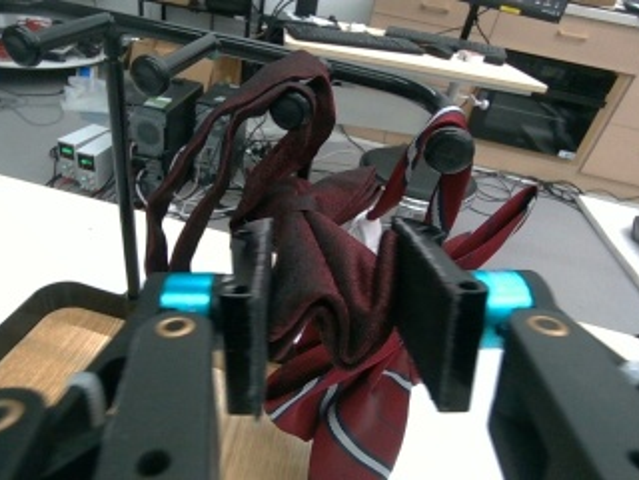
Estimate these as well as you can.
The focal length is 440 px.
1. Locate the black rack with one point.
[118, 151]
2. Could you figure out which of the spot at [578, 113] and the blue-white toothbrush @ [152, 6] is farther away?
can't see any blue-white toothbrush
